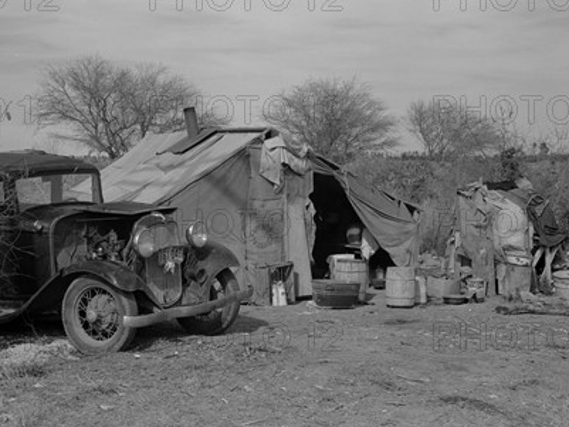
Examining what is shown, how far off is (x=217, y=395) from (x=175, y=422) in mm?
737

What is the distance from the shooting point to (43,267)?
8.01 metres

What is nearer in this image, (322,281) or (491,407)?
(491,407)

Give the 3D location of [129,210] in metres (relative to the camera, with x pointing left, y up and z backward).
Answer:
(1.54, 0.03, -8.17)

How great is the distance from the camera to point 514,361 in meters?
8.30

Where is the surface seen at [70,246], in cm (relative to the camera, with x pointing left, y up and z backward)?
(210, -32, -807)

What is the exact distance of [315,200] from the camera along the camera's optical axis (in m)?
15.3

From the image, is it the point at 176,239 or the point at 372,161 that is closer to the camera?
the point at 176,239

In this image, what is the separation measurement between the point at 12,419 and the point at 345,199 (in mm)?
9775

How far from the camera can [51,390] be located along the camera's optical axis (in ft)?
20.8

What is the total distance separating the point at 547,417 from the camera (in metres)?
6.48

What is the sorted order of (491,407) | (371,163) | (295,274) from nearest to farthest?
(491,407)
(295,274)
(371,163)

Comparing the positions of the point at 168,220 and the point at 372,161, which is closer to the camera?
the point at 168,220

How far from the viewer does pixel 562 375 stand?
779cm

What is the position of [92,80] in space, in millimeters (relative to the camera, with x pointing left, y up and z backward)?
(7783, 5418, -33467)

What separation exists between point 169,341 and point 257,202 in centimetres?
429

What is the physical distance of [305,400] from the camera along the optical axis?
646 cm

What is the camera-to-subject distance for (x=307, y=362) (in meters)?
7.65

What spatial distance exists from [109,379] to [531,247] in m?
8.26

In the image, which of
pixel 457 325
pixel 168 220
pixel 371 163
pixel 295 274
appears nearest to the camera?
pixel 168 220

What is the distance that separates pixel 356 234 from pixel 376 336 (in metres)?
5.14

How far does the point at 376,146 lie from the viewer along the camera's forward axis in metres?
35.7

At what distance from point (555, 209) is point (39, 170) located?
9707mm
